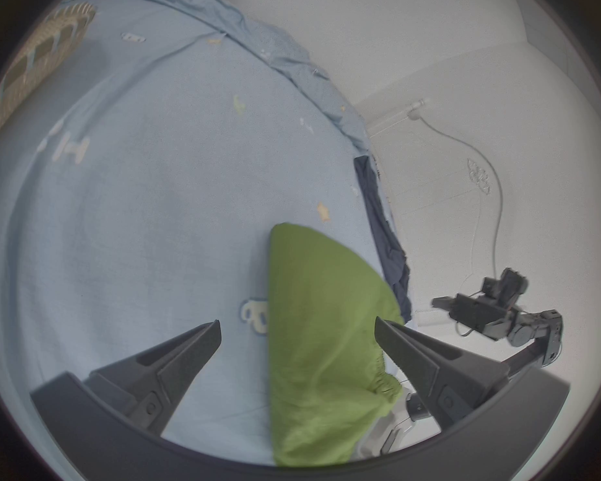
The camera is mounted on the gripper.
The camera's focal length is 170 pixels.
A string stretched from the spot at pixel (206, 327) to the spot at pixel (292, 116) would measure 41.3 cm.
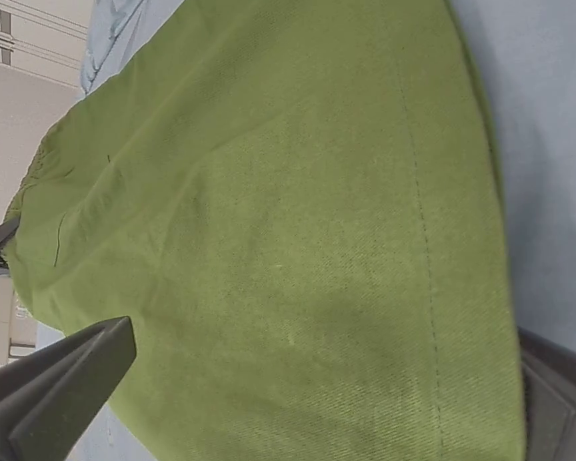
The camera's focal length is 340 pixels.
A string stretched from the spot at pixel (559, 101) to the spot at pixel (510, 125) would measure 1.3 cm.
